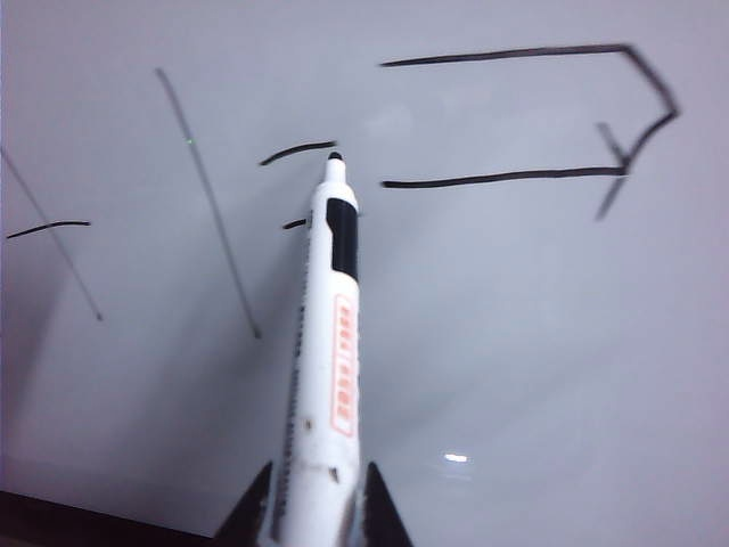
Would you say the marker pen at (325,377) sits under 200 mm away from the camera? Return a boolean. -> True
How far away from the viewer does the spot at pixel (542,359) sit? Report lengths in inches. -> 8.3 in.
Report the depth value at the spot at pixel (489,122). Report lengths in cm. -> 15.9 cm.
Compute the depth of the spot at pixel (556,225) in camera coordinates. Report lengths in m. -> 0.173 m.
